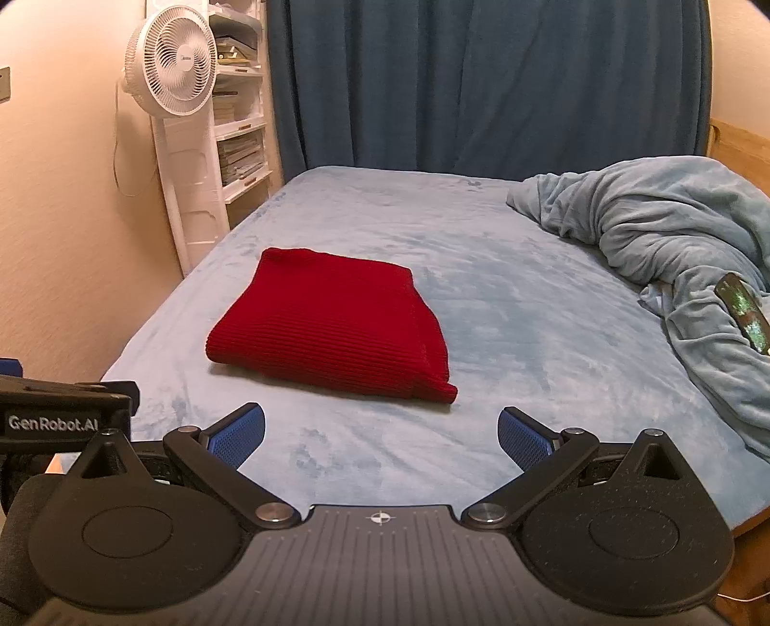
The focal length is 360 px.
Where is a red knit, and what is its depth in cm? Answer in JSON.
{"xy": [316, 318], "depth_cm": 46.1}
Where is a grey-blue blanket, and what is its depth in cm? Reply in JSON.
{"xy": [672, 222], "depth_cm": 57.5}
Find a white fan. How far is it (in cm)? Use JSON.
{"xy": [169, 70], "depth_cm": 62.3}
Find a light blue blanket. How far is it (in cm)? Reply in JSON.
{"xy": [544, 329], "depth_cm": 58.7}
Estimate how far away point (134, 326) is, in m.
1.02
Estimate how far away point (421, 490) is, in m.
0.35
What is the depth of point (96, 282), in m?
0.82
